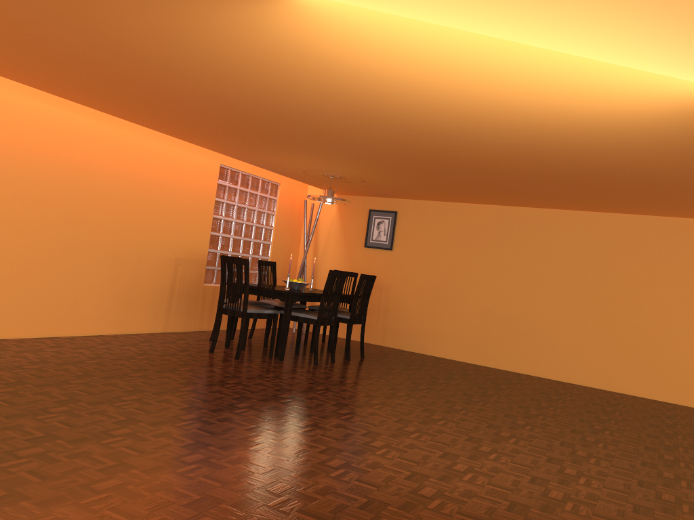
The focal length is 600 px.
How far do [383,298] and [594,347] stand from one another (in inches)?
90.7

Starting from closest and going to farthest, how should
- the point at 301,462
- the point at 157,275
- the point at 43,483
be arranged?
the point at 43,483 < the point at 301,462 < the point at 157,275

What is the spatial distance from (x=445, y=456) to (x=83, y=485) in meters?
1.63

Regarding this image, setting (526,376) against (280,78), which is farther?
(526,376)

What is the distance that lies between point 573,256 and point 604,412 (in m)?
1.87

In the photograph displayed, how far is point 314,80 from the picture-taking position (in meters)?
2.91

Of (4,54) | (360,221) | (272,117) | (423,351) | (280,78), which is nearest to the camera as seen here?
(280,78)

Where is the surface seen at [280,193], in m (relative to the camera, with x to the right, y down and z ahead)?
(-0.78, -0.79, 7.08)

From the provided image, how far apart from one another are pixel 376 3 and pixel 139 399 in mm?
2313

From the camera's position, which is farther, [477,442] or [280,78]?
[477,442]

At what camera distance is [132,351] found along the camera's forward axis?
4520 millimetres

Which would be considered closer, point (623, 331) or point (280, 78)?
point (280, 78)

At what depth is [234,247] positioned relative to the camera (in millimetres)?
6464

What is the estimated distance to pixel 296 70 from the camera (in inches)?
110

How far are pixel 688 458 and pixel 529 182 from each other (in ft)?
7.53

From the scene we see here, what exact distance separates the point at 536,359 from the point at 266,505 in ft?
15.2

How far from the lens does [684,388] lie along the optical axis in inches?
216

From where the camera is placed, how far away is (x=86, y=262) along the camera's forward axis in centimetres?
485

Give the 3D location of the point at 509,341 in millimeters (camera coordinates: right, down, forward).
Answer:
(1695, 849, 6250)

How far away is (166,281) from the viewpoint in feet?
18.5

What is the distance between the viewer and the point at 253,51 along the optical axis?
262 centimetres

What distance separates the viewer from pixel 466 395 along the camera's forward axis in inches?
179

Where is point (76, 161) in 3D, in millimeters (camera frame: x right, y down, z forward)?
(-2103, -766, 4667)
